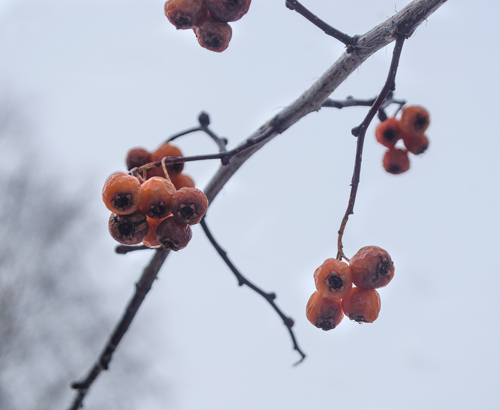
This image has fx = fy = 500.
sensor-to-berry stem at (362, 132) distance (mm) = 117
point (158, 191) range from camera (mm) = 116
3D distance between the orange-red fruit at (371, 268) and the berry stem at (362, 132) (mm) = 32
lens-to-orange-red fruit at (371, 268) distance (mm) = 115
